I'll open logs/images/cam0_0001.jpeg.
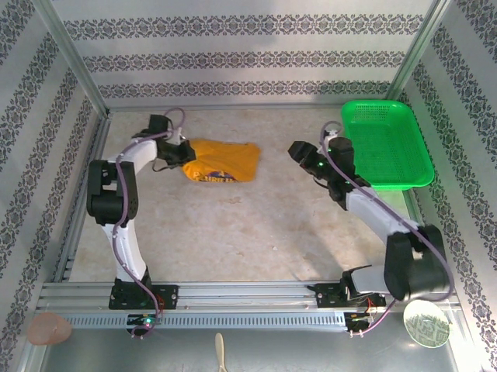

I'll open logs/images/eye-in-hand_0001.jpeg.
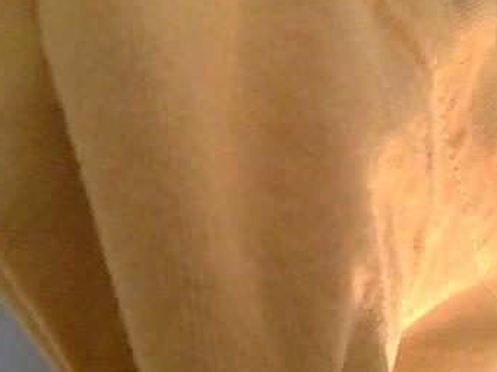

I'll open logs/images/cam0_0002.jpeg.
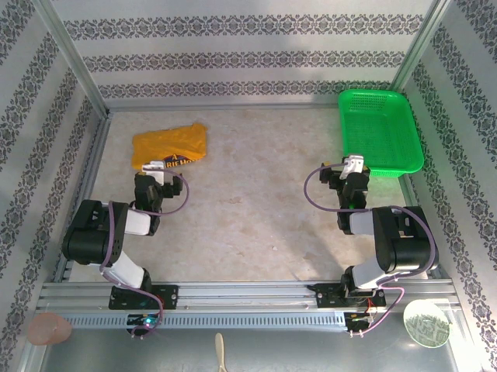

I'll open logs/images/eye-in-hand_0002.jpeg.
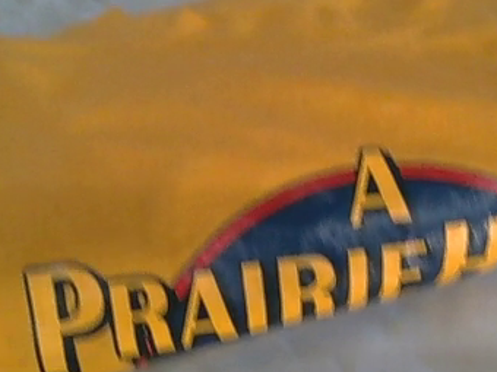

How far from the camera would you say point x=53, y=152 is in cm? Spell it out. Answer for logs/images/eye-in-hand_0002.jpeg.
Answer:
Eighteen centimetres.
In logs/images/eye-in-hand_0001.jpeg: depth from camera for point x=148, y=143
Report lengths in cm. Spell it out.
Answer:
Seven centimetres.
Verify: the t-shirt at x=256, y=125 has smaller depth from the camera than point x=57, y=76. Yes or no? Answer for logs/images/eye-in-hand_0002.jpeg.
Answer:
Yes.
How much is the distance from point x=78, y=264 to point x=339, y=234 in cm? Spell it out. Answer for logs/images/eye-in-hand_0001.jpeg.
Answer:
Four centimetres.
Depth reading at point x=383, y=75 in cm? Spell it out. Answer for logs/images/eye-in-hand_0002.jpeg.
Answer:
Nineteen centimetres.
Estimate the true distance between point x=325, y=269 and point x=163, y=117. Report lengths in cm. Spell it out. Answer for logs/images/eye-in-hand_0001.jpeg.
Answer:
Three centimetres.
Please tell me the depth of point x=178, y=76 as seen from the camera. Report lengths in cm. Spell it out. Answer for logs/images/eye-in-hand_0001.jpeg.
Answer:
Eight centimetres.
